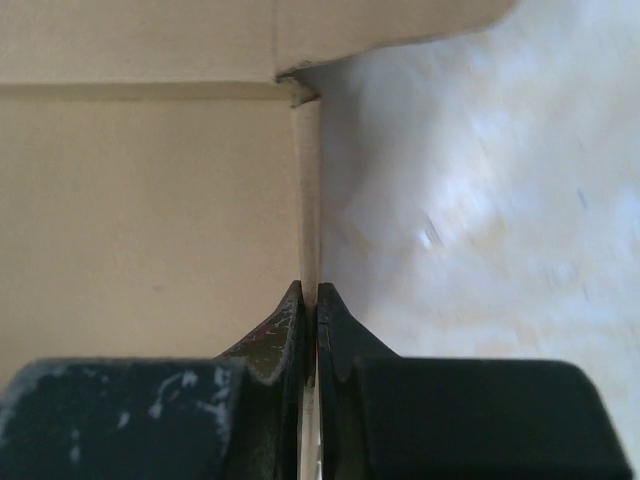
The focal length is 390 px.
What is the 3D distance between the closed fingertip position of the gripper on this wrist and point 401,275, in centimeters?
4.9

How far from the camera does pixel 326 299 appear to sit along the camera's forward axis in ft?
0.407

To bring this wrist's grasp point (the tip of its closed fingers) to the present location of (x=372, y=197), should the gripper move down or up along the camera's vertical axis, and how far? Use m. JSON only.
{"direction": "up", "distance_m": 0.039}

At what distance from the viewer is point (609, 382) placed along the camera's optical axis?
181 mm

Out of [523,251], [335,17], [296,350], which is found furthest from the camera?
[523,251]

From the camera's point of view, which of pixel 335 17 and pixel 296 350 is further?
pixel 335 17

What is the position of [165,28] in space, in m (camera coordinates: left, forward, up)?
(0.060, 0.150, 0.083)

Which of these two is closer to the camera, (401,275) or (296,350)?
(296,350)

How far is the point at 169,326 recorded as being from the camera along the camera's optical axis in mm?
202

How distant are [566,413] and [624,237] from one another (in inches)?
6.41

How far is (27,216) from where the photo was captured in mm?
190

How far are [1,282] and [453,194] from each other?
23.4 centimetres

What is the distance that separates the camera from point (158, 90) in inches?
6.26

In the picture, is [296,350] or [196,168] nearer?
[296,350]

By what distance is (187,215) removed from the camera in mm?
178

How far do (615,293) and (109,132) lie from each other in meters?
0.229

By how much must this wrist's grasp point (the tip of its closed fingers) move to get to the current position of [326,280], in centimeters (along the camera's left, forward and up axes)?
(-0.7, 3.3, 0.3)

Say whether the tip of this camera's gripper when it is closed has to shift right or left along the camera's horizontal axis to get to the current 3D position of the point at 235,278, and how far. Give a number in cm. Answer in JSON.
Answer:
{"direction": "left", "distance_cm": 3.6}

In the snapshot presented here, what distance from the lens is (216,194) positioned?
172 millimetres

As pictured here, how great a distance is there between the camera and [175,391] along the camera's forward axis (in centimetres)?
3.2

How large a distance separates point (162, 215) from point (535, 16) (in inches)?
6.58

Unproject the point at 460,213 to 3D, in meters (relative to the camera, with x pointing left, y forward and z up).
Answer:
(-0.058, 0.162, 0.012)

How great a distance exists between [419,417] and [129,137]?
17.5cm

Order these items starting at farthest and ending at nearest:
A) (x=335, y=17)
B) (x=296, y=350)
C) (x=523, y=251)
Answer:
(x=523, y=251)
(x=335, y=17)
(x=296, y=350)

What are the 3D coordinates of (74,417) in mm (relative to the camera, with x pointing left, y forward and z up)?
(19, 30, -14)

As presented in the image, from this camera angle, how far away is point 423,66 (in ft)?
0.472

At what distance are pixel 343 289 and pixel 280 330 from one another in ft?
0.290
